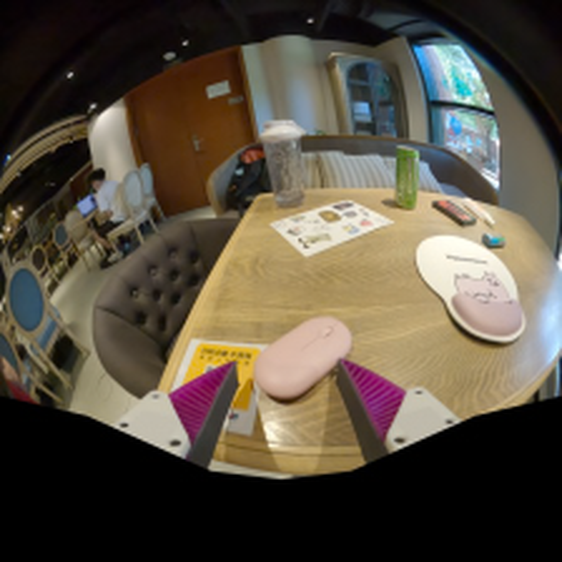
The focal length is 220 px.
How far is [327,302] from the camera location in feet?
0.873

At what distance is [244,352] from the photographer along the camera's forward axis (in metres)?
0.228

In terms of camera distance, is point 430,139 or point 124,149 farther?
point 124,149

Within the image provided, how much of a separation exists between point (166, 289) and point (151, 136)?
323.2 centimetres

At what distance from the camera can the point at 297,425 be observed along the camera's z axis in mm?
160

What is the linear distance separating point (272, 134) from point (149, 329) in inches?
22.81

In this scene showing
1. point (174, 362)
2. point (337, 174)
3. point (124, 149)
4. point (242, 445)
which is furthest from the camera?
point (124, 149)

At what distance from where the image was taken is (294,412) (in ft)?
0.559

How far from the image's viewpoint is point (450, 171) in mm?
1107

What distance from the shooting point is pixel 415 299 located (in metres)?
0.243

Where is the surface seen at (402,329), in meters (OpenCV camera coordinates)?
(0.136, 0.055, 0.215)

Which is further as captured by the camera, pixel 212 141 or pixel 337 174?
pixel 212 141

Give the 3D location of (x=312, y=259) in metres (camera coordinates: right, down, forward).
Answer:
(0.048, -0.032, 0.337)

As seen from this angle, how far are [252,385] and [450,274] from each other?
0.312m

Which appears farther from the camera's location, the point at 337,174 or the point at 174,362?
the point at 337,174

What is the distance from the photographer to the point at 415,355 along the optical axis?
0.188 m

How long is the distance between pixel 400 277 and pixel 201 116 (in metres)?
3.267

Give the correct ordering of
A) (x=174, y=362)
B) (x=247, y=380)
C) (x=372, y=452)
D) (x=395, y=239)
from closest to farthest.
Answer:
(x=372, y=452) → (x=247, y=380) → (x=174, y=362) → (x=395, y=239)

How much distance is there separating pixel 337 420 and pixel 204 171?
10.922ft

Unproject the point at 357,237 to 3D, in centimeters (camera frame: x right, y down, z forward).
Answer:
(13.6, -7.8, 37.0)

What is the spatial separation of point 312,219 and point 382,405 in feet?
1.324

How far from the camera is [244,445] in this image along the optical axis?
0.149 metres

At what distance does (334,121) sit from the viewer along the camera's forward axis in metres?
2.236
